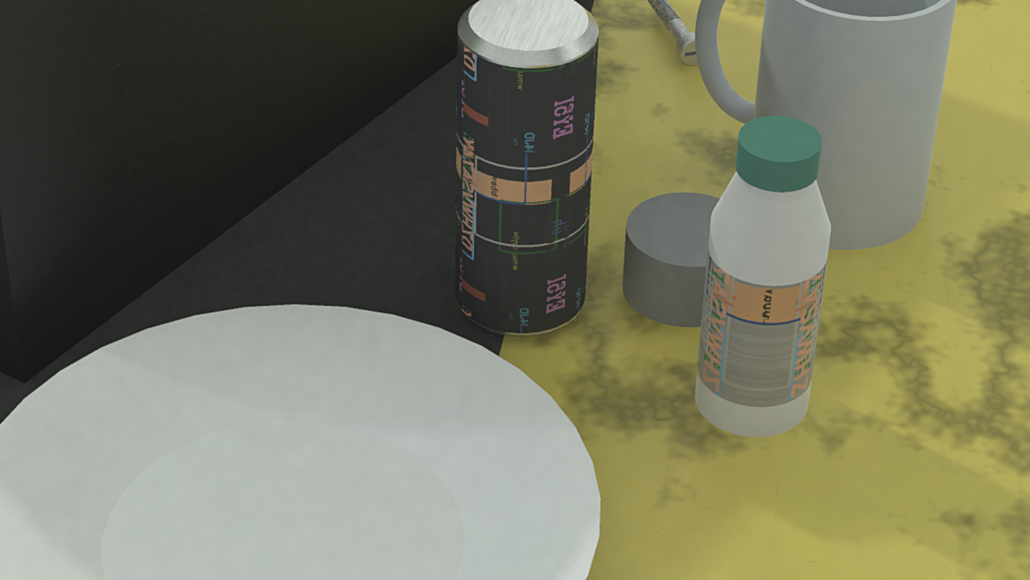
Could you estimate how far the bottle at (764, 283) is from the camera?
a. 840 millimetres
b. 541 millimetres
a.

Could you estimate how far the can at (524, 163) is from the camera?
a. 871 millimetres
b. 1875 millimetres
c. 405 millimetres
a.

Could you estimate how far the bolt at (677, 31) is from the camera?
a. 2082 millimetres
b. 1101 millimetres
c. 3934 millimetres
b.

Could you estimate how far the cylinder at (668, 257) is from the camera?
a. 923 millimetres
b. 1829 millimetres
a.

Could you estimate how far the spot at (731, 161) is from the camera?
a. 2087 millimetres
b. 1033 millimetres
b.

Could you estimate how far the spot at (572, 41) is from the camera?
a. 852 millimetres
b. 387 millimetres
a.

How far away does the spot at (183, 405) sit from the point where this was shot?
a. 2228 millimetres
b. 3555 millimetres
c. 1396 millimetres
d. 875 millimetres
d.

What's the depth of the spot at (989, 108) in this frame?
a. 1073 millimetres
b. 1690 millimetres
a.

